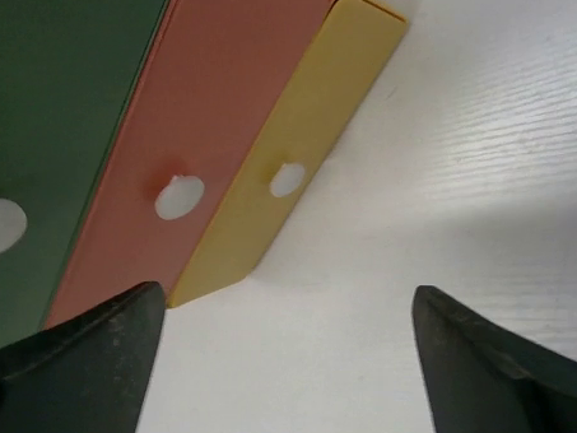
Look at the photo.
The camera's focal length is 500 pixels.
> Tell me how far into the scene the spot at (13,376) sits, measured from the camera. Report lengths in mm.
About 78 mm
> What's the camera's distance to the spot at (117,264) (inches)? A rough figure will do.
About 8 in
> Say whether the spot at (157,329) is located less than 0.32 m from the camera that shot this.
Yes
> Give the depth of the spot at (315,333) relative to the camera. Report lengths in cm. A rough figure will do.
About 31 cm
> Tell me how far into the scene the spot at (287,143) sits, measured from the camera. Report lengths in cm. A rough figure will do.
About 24 cm
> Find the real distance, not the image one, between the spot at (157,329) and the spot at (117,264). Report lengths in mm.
About 66 mm
